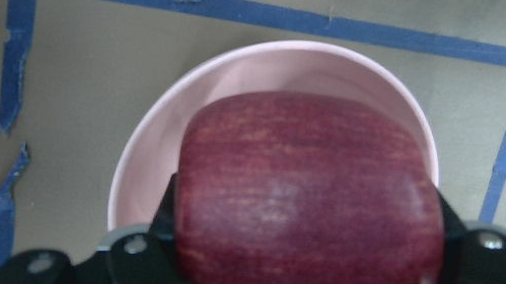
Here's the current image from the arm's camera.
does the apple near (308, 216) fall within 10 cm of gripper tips yes
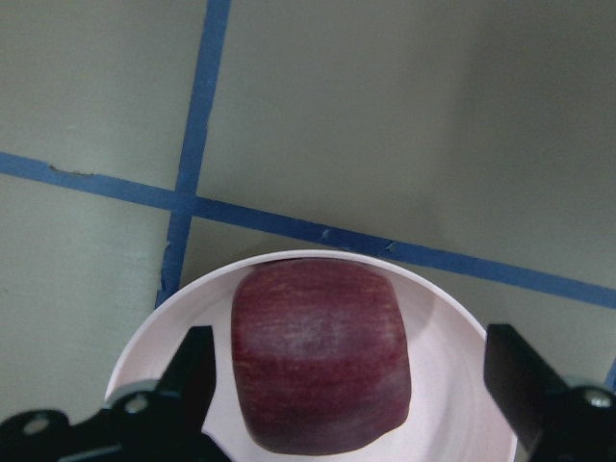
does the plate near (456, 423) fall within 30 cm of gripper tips yes
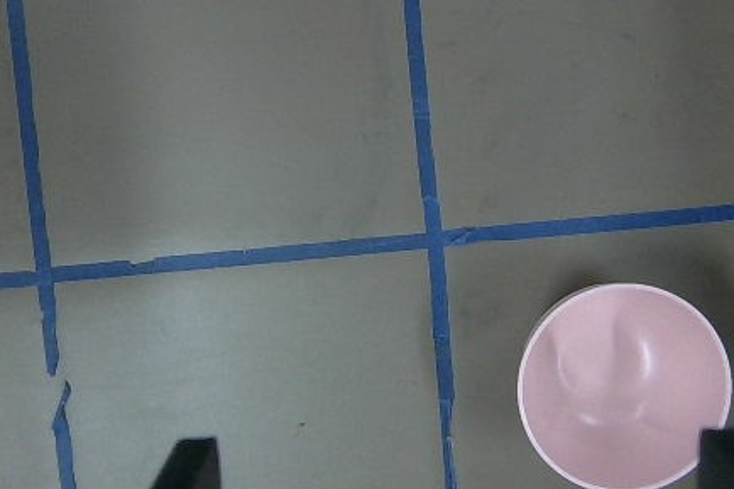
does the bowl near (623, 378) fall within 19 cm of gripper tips no
